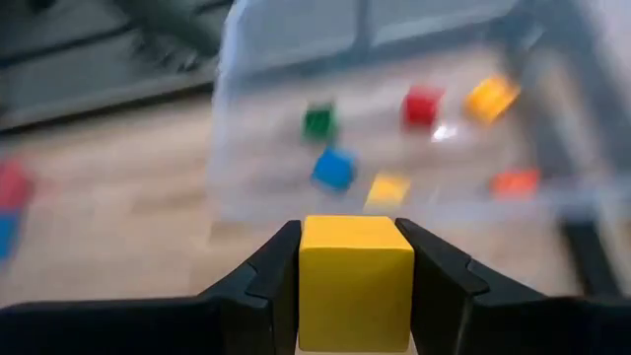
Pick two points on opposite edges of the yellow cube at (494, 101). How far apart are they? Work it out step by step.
Real size ≈ 3.6 cm
Opposite edges: (479, 85), (504, 111)
Size in the image = √((504 − 479)² + (111 − 85)²) = 36 px
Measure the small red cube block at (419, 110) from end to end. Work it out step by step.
Real size ≈ 4.0 cm
Opposite edges: (415, 127), (425, 87)
Size in the image = √((425 − 415)² + (127 − 87)²) = 41 px
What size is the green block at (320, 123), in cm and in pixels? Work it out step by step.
Real size ≈ 3.6 cm
Opposite edges: (320, 106), (320, 140)
Size in the image = 140 − 106 = 34 px
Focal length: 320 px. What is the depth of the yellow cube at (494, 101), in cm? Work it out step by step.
Distance from the camera = focal length × real size ÷ size in the image = 320 × 3.6 ÷ 36 = 32.0 cm
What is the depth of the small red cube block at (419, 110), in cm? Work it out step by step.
Distance from the camera = focal length × real size ÷ size in the image = 320 × 4.0 ÷ 41 = 31.2 cm
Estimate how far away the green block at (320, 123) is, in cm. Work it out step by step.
Distance from the camera = focal length × real size ÷ size in the image = 320 × 3.6 ÷ 34 = 33.9 cm
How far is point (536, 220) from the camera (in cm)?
27.6
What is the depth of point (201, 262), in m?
0.35
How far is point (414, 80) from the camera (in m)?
0.35
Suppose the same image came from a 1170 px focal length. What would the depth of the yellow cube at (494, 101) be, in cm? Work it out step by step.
Distance from the camera = focal length × real size ÷ size in the image = 1170 × 3.6 ÷ 36 = 117.0 cm
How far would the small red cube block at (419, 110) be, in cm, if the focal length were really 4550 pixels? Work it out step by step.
Distance from the camera = focal length × real size ÷ size in the image = 4550 × 4.0 ÷ 41 = 443.9 cm
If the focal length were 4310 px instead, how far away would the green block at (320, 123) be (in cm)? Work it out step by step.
Distance from the camera = focal length × real size ÷ size in the image = 4310 × 3.6 ÷ 34 = 456.4 cm
